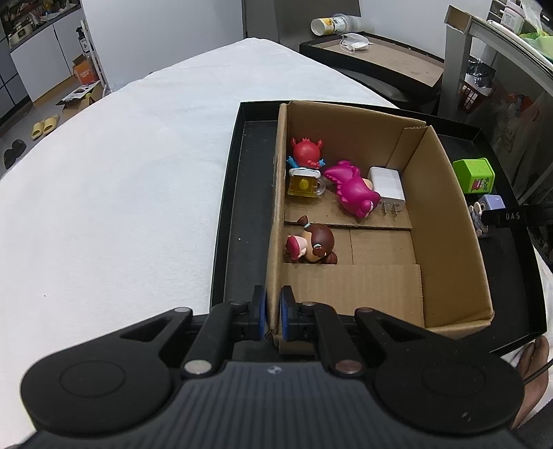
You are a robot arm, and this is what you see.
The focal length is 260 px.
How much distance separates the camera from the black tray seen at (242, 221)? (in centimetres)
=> 26.6
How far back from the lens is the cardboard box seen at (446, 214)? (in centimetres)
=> 18.6
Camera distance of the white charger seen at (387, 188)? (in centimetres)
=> 25.1
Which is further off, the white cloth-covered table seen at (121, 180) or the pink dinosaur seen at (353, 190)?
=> white cloth-covered table
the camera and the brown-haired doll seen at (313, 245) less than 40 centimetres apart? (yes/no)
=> Yes.
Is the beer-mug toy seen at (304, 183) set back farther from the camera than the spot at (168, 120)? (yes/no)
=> No.
